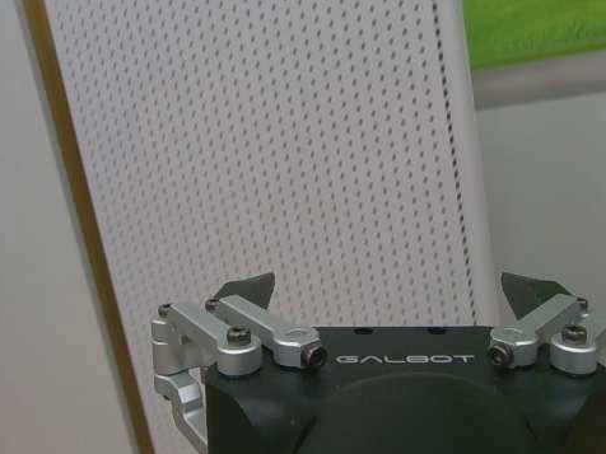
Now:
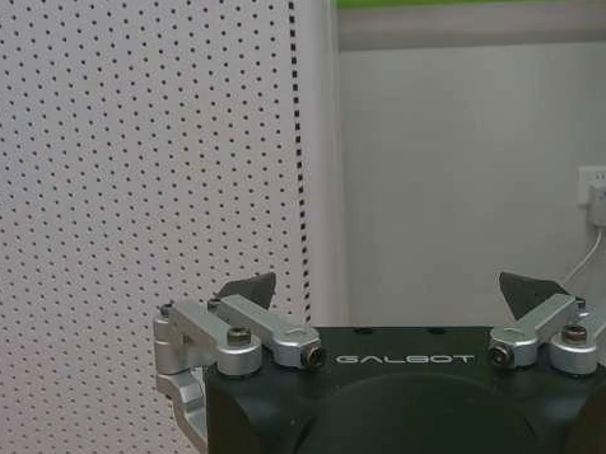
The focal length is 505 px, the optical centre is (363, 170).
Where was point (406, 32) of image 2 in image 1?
[532, 87]
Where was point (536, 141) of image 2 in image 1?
out of view
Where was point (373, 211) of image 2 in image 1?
[513, 258]
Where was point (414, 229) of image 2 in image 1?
[555, 273]
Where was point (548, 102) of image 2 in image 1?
out of view
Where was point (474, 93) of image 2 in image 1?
out of view
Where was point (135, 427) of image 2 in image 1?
out of view
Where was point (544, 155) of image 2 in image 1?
out of view
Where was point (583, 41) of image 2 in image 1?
out of view
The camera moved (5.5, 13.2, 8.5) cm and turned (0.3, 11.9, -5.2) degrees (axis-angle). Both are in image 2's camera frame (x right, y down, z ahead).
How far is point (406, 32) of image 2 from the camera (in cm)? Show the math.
Same point in image 1: (532, 87)
Lens distortion: small
Without the rotation = (532, 87) rotated by (-0.3, -11.9, 5.2) degrees = (428, 104)
Shift in y = 104 - 32 = 72 px
Pixels from centre = 104 - 170 = -66 px
Depth = (focal length · move down - pixels from centre · move ahead) / shift = (505 · 13.2 - (-66) · 8.5) / 72 = (6666 - (-561)) / 72 = 7227 / 72 = 100.4 cm
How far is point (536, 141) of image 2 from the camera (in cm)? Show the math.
Same point in image 1: out of view, so can't triangulate
Depth by eye ≈ 104.1 cm
